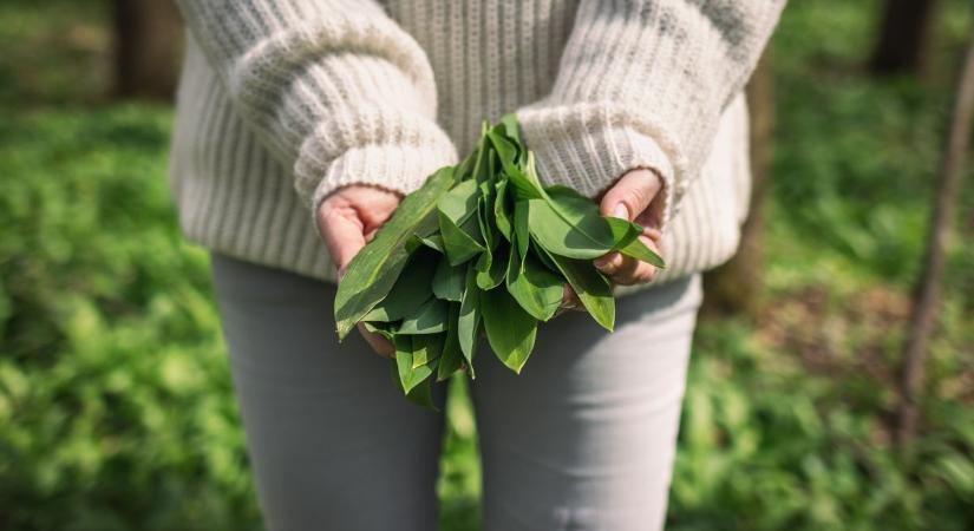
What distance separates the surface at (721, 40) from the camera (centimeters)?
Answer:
91.0 centimeters.
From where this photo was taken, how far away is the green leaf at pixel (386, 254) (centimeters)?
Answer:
84.0 centimeters.
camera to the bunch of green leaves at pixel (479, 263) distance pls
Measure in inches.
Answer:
33.3 inches.
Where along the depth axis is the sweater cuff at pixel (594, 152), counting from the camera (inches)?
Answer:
34.3 inches.
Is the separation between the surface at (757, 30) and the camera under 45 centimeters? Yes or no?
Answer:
No.
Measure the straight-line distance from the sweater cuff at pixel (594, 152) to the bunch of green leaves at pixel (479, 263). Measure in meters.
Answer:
0.107 meters.
